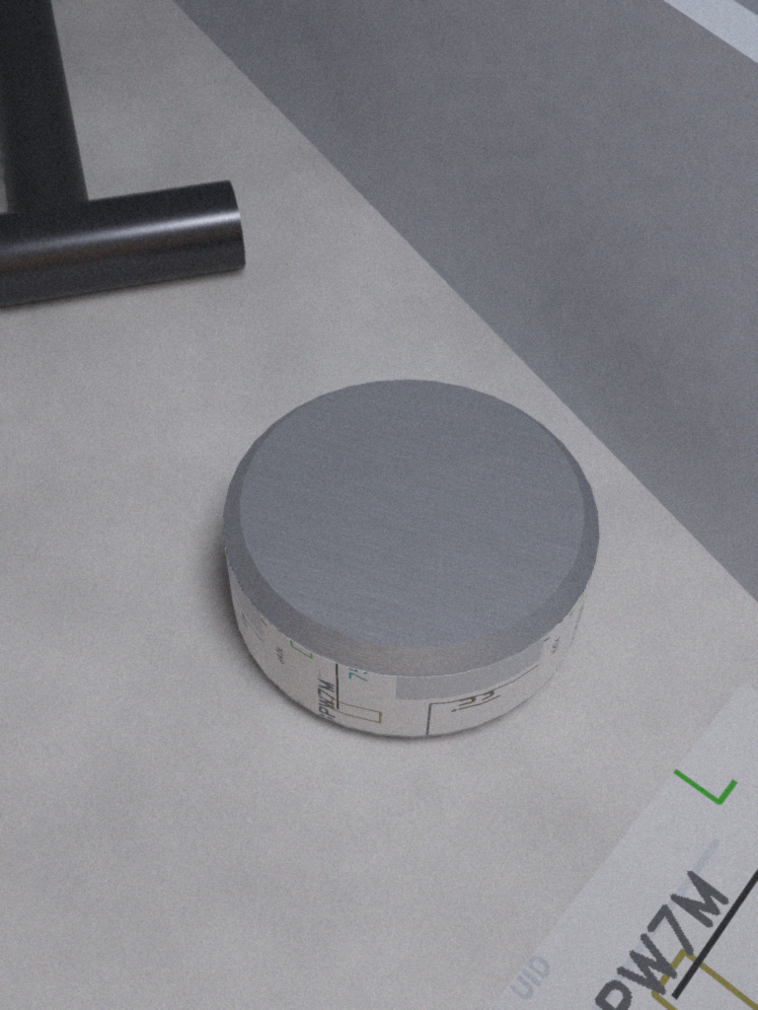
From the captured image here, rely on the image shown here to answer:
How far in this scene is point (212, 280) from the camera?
0.357 metres

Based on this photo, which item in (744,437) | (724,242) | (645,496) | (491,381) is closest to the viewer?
(724,242)

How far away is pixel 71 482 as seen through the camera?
0.304m

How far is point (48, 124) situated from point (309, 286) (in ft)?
0.328

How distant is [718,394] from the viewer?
0.264 metres

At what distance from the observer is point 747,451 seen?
10.37 inches

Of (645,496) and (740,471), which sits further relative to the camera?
(645,496)

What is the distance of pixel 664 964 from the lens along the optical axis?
22.8cm

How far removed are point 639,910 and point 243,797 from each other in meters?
0.086

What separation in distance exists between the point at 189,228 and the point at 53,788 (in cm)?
16.9

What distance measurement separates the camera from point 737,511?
0.276 metres

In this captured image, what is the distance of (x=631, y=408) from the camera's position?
0.298 meters

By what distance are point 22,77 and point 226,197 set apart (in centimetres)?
9.8

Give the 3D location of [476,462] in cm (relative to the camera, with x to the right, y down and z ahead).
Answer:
(2.2, -1.0, 26.4)

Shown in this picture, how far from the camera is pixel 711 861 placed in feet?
0.792

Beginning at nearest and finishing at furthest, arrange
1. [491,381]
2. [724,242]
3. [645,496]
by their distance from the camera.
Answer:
1. [724,242]
2. [645,496]
3. [491,381]

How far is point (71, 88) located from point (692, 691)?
1.028 ft

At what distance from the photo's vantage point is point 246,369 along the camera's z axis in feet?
1.090

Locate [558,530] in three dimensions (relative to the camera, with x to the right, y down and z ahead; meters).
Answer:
(0.039, 0.006, 0.252)

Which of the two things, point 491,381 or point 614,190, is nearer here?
point 614,190

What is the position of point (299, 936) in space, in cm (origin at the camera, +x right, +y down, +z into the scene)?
(-1.6, 8.7, 23.0)

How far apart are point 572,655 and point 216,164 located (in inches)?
8.70
